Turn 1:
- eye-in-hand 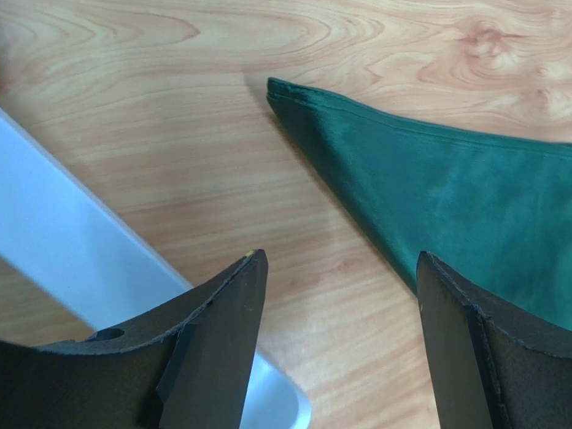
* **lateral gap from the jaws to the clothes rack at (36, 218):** Left by 0.094 meters.
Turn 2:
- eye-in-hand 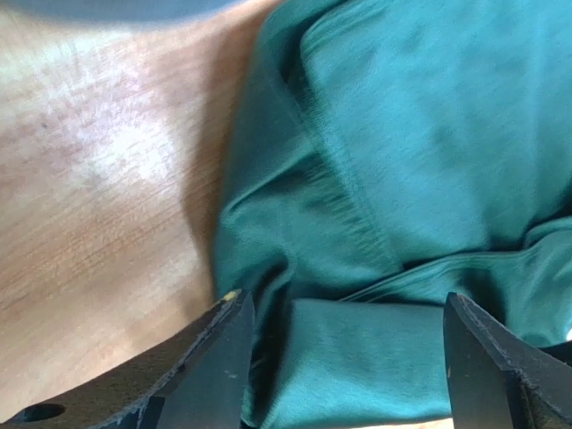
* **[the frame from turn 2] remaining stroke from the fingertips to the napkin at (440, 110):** 0.109 meters.
